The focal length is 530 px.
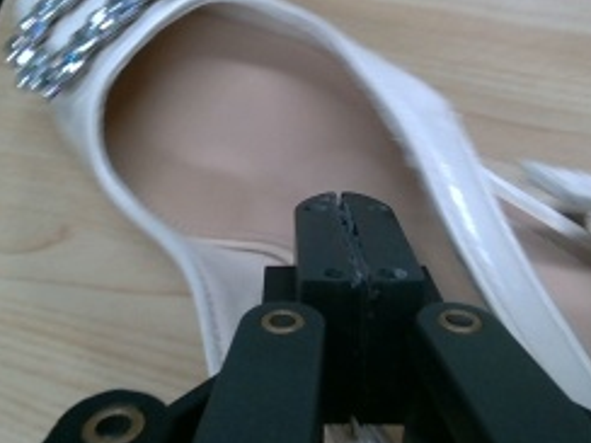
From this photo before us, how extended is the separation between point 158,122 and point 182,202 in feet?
0.096

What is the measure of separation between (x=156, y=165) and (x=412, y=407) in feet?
0.397

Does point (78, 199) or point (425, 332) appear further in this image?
point (78, 199)

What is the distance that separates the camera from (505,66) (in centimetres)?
16.2

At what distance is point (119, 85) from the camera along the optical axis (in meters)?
0.179

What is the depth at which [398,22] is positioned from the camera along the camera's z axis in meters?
0.172

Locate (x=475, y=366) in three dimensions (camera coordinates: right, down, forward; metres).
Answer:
(0.022, 0.018, 0.065)

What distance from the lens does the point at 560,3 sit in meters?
0.164

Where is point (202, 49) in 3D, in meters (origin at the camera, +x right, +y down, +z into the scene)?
(-0.031, -0.058, 0.175)

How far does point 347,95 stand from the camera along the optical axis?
0.538 ft

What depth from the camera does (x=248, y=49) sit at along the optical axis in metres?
0.172

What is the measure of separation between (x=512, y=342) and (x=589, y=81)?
12.1cm

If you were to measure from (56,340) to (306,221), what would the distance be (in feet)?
0.348

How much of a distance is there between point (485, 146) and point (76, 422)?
0.135 metres

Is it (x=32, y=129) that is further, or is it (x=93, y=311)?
(x=32, y=129)

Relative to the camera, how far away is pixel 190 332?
0.159 m

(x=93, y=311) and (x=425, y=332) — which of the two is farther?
(x=93, y=311)

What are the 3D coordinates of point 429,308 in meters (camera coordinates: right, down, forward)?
(0.020, 0.013, 0.078)

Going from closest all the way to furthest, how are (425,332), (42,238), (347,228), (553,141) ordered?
1. (425,332)
2. (347,228)
3. (553,141)
4. (42,238)

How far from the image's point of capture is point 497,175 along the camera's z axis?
15.3 cm

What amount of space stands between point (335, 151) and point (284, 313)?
94mm

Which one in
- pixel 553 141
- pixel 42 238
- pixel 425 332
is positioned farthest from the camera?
pixel 42 238

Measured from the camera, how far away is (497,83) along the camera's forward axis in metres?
0.161
